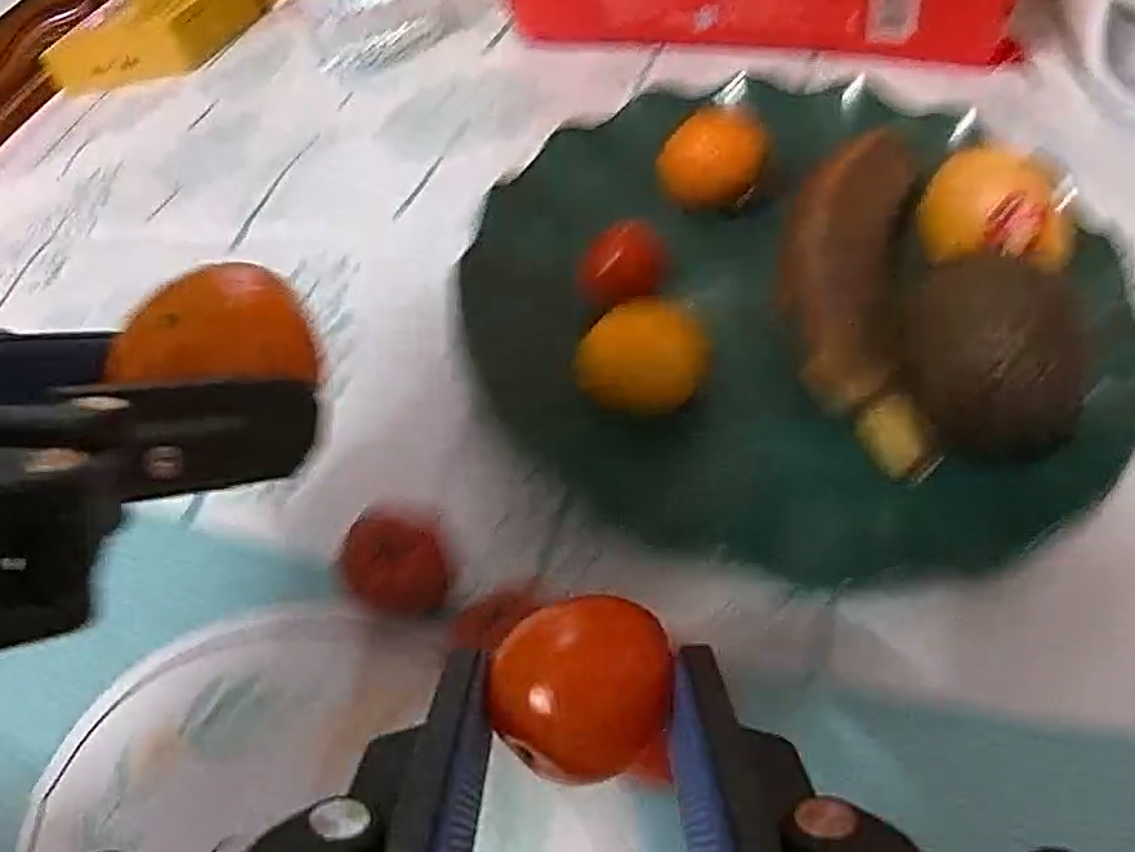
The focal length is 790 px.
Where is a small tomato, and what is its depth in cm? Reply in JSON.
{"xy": [585, 687], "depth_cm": 10.7}
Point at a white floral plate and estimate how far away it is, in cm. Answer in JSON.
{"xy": [97, 761], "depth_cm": 20.2}
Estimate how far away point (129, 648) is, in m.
0.224
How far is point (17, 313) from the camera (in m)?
0.342
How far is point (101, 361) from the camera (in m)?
0.140
